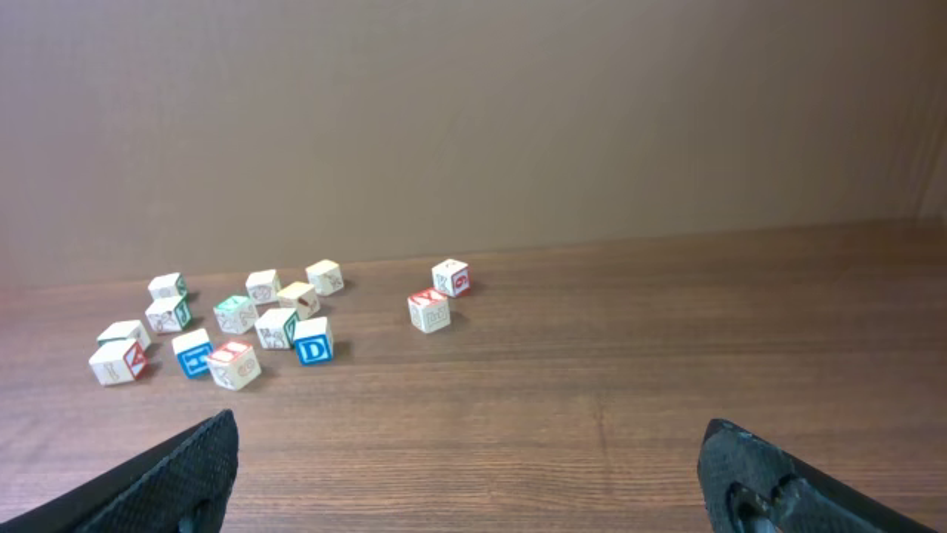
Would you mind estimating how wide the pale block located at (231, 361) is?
~40 mm

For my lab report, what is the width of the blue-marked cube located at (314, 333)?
~34 mm

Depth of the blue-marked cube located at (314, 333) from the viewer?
~437 mm

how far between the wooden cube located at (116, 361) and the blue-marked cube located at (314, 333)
~188 mm

